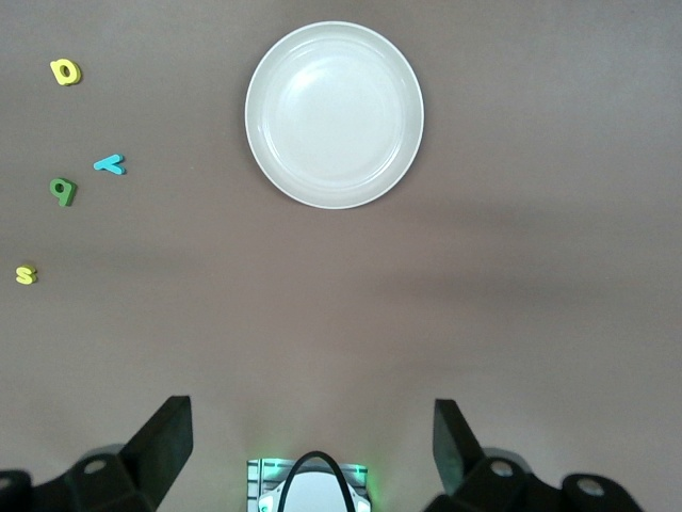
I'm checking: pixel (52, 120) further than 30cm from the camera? Yep
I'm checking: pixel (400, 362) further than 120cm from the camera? Nope
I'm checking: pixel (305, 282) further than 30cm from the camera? Yep
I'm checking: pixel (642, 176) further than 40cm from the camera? Yep
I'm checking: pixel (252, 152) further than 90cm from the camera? Nope
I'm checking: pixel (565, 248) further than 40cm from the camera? Yep
